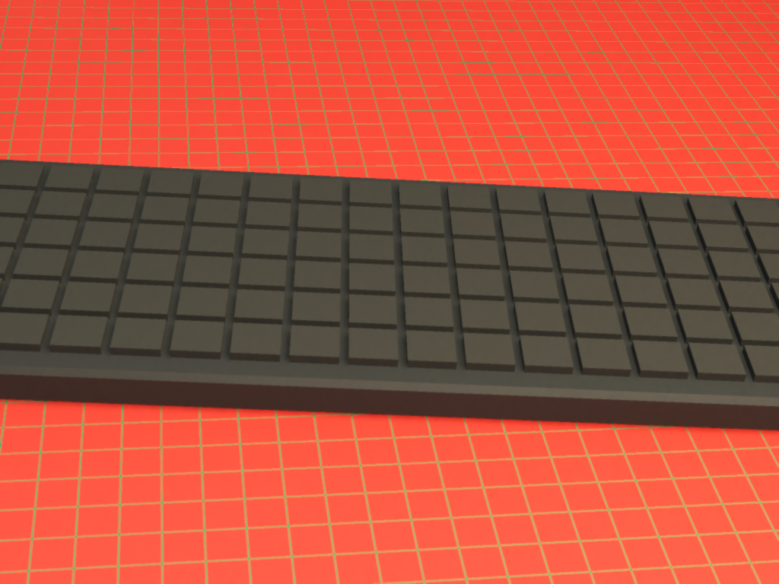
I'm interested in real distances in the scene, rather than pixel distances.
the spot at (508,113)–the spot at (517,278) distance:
158 mm
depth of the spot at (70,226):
488 mm
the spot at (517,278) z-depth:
481 mm
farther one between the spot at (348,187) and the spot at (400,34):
The spot at (400,34)
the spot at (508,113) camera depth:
618 mm
